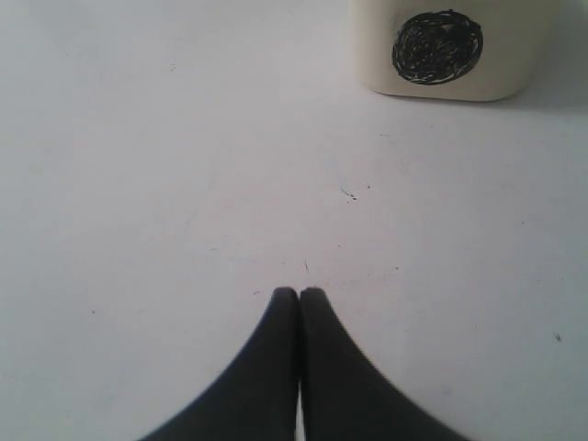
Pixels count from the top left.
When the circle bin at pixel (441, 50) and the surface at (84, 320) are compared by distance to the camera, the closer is the surface at (84, 320).
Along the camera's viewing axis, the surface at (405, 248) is 300 mm out.
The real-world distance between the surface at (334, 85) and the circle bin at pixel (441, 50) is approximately 104 mm.
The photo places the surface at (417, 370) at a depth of 243 mm.
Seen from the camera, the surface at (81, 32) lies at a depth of 547 mm.
